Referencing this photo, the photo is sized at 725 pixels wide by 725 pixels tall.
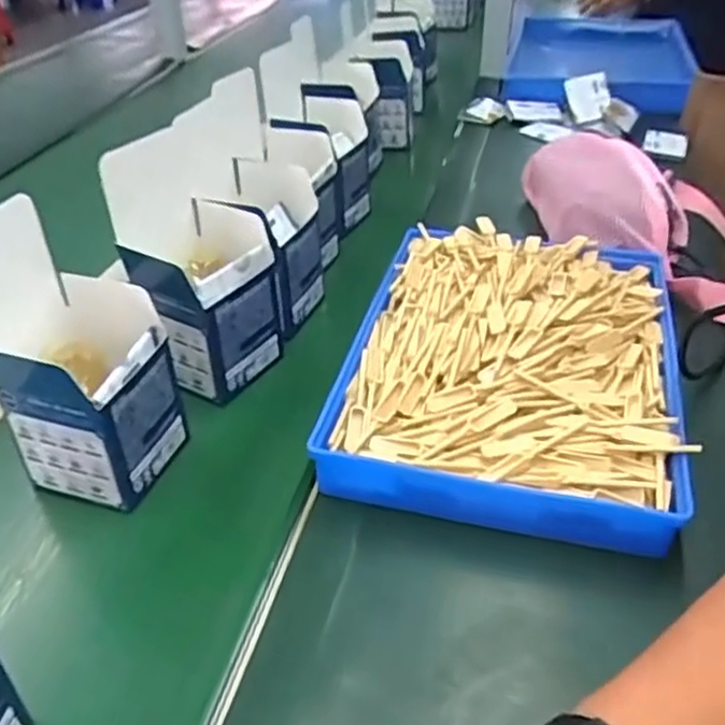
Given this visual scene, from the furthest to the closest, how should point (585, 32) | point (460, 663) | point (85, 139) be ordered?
point (585, 32)
point (85, 139)
point (460, 663)

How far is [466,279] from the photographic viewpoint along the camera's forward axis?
24.00 inches

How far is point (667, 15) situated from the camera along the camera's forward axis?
1.30 m

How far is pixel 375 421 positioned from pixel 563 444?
0.413 ft

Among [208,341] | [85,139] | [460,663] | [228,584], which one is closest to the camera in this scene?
[460,663]

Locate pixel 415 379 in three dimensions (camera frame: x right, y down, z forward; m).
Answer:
(0.038, 0.012, 0.525)

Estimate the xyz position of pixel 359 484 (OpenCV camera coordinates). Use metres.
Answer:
(-0.002, 0.078, 0.466)

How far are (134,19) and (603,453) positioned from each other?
4.537 feet

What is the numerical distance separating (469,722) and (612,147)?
612 millimetres

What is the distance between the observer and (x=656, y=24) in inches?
51.50

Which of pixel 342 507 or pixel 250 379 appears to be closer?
pixel 342 507

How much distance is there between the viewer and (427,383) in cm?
52.7

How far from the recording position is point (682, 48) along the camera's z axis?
1.37 meters

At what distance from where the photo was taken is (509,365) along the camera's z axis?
0.53 meters

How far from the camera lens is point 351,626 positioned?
414 millimetres

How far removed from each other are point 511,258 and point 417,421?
197 mm

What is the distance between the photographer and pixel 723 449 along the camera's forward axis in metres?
0.59

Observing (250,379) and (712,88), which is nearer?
(250,379)

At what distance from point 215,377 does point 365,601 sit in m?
0.21

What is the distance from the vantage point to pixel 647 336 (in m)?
0.57

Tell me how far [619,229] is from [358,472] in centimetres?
36.1

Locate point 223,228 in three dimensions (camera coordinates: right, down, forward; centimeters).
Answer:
(-11.2, -10.8, 59.1)

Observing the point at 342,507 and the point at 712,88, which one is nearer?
the point at 342,507
